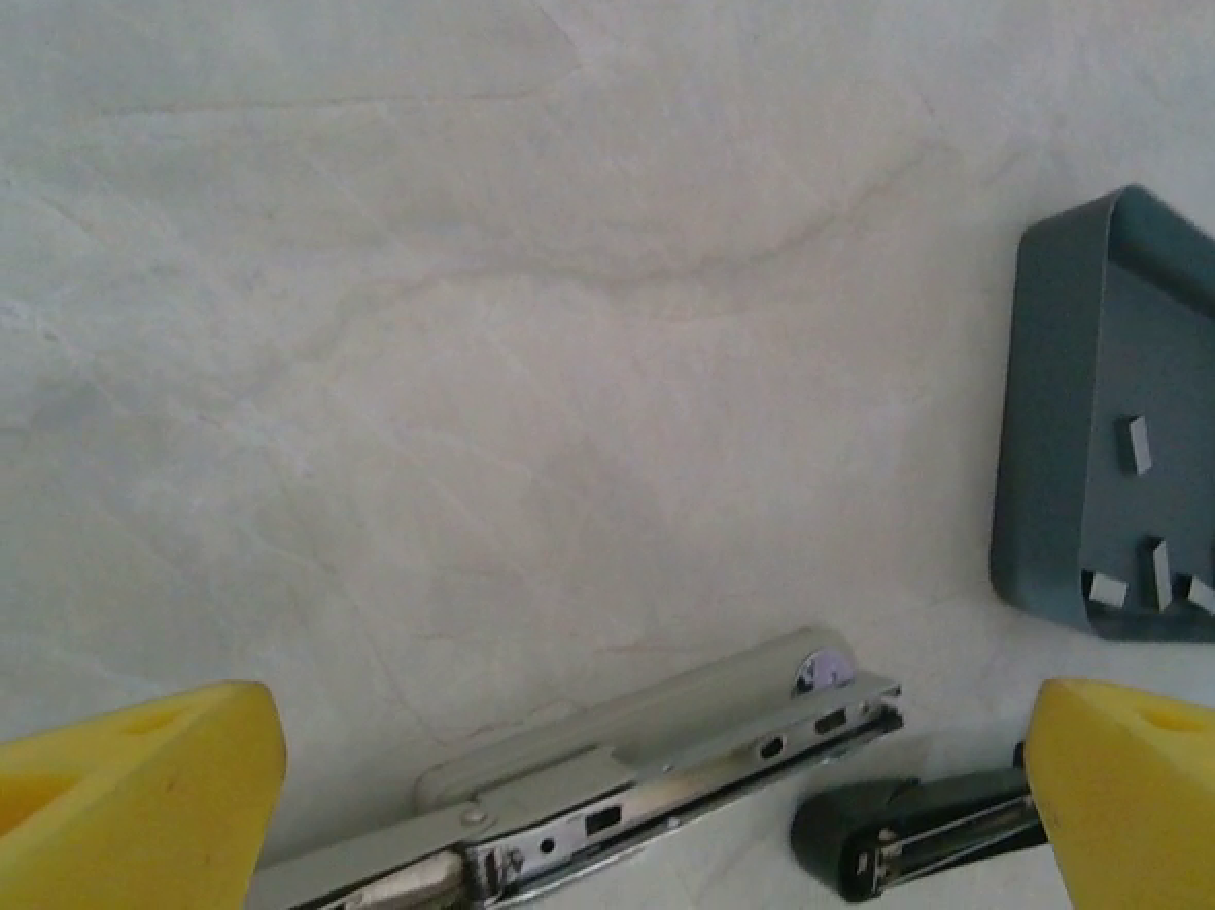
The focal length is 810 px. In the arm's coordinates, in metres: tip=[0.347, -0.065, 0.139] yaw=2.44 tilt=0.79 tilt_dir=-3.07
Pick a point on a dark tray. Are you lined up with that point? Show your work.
Dark tray: pixel (1141, 322)
Going straight down, the gripper lands at: (353, 596)
Offset right in the picture ~ 0.384 m
Offset up in the picture ~ 0.100 m
Picture right, in the arm's axes = (cos(yaw), sin(yaw)) = (cos(2.44), sin(2.44)) = (-0.764, 0.645)
Picture up, in the arm's axes = (-sin(yaw), cos(yaw)) = (-0.645, -0.764)
Move = offset right * picture right + offset up * picture up = 0.384 * (-0.764, 0.645) + 0.100 * (-0.645, -0.764) = (-0.358, 0.171) m
Target = tip + move = (0.347, -0.065) + (-0.358, 0.171) = (-0.011, 0.106) m
Distance to move = sqrt((-0.358)**2 + 0.171**2) = 0.397 m
Lined up (within 0.02 m)? 0.397 >= 0.02, so no
